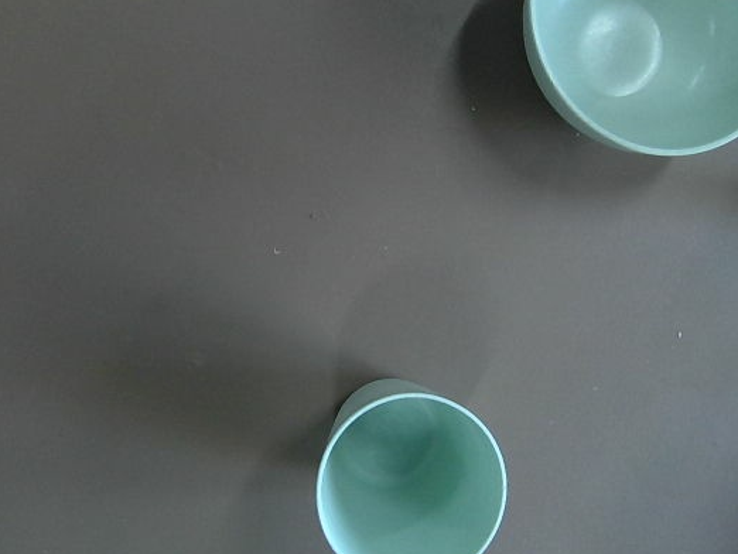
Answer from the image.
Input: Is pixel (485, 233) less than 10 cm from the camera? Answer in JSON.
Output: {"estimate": false}
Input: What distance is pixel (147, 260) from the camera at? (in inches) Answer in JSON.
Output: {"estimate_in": 12.9}
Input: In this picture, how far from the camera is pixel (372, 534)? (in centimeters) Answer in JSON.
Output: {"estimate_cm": 29.3}
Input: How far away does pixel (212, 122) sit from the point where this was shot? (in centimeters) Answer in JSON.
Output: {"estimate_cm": 32.9}
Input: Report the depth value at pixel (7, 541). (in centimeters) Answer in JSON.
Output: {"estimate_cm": 32.8}
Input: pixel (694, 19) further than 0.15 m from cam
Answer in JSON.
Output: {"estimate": true}
